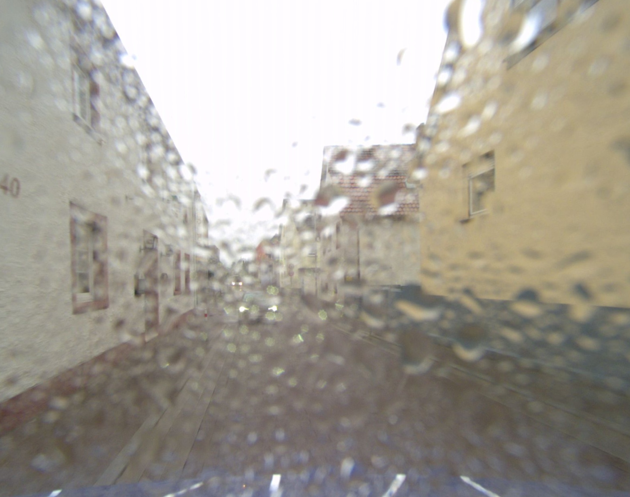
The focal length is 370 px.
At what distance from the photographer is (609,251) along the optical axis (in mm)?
5233

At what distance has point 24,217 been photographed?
3.93 meters

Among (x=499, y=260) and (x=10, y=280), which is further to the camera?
(x=499, y=260)

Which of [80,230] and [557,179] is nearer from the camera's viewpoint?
[80,230]

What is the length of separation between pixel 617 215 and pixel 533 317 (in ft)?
6.44

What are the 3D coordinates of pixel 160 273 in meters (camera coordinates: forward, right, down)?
(9.90, -4.39, 0.70)

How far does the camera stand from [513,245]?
686 cm

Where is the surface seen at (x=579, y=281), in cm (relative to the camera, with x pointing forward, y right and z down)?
(564, 370, 51)

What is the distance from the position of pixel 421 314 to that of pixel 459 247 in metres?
2.44

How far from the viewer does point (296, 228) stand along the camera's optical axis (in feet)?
143

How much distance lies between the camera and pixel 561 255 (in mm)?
5932

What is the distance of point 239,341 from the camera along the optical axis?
11235 millimetres

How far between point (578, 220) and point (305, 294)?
32.2 m

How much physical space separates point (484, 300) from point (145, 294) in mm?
8172

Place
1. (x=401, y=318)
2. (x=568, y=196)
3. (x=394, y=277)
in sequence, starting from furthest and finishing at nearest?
(x=394, y=277) > (x=401, y=318) > (x=568, y=196)

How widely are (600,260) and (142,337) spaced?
27.9 feet

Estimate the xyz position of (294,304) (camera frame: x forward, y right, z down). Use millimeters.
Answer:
(29156, -1860, 4613)

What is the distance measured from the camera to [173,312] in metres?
11.5

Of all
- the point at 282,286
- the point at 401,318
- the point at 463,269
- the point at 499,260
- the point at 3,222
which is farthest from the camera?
the point at 282,286

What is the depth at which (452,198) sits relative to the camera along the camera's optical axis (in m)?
8.71

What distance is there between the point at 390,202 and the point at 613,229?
49.1ft

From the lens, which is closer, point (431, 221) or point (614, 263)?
point (614, 263)

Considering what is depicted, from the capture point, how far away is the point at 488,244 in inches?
294
